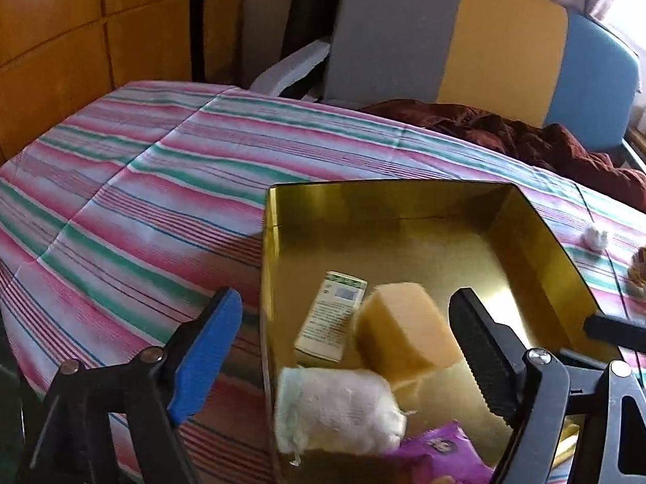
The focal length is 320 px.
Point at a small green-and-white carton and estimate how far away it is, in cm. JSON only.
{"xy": [332, 315], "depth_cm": 21.0}
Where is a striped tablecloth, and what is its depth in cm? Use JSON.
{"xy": [115, 205], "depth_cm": 30.3}
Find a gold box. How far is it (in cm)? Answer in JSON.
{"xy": [539, 246], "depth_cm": 28.8}
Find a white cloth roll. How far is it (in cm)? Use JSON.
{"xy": [335, 412], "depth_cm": 14.8}
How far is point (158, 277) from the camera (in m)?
0.247
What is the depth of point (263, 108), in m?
0.506
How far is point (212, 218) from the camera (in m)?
0.311
